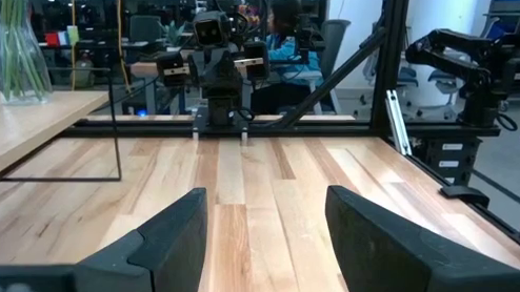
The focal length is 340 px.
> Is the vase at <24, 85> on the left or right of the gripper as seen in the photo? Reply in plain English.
It's left for the vase at <24, 85>.
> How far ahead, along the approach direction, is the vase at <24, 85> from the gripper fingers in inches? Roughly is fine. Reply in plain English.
13 inches or so.
